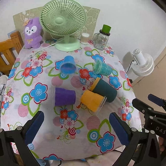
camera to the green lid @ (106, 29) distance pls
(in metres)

0.346 metres.

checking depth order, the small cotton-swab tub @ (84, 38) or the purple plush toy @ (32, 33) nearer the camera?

The purple plush toy.

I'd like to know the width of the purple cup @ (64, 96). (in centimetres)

7.1 centimetres.

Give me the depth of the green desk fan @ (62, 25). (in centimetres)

25.6 centimetres.

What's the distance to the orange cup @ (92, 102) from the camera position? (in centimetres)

26.0 centimetres.

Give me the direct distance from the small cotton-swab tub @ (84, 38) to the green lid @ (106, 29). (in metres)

0.166 metres.

